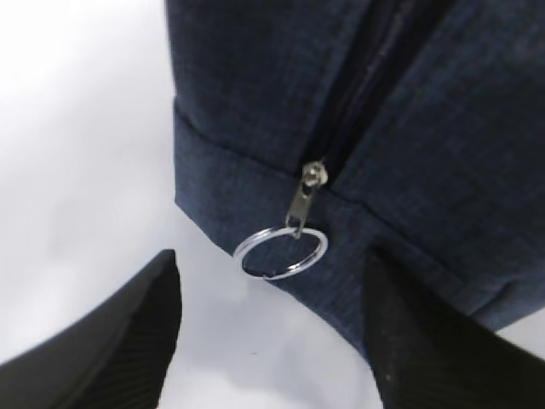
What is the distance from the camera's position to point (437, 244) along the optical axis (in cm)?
10.7

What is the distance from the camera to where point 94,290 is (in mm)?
198

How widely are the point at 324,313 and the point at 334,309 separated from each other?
0.01 m

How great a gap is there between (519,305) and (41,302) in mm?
194

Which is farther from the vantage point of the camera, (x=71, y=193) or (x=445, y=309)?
(x=71, y=193)

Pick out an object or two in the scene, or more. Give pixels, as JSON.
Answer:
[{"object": "zipper ring", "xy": [281, 252]}]

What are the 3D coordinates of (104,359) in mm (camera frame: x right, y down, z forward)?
(-28, 28, 69)

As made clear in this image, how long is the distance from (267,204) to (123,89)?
16.9cm

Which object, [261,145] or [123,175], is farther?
[123,175]

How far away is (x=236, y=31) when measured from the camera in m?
0.09

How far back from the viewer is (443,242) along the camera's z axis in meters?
0.10

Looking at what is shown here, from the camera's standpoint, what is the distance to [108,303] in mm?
88

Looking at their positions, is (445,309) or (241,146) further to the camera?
(241,146)

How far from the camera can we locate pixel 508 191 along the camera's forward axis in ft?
0.27

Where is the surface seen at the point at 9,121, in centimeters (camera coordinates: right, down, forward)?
(-15.5, -4.0, 24.7)

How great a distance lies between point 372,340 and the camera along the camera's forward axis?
0.359 ft

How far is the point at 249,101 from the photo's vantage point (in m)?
0.10

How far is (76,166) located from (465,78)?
0.700ft
